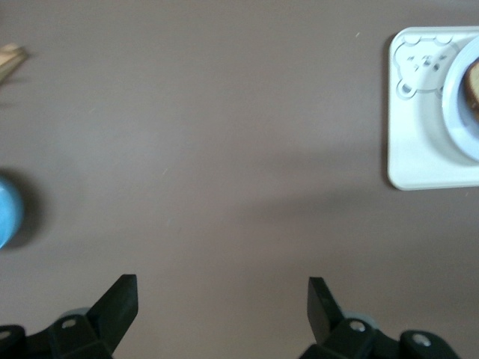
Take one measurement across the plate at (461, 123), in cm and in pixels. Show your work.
Real size ≈ 16.0 cm
Edge pixels: (460, 51), (460, 149)
Apparent size = 149 - 51 = 98 px
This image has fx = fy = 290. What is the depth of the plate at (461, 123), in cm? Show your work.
Distance from the camera = focal length * real size / apparent size = 290 * 16.0 / 98 = 47.3 cm
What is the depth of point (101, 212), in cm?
47.9
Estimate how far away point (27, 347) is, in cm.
10.4
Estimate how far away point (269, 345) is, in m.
0.53
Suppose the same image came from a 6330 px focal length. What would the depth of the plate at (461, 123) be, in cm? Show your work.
Distance from the camera = focal length * real size / apparent size = 6330 * 16.0 / 98 = 1033.5 cm
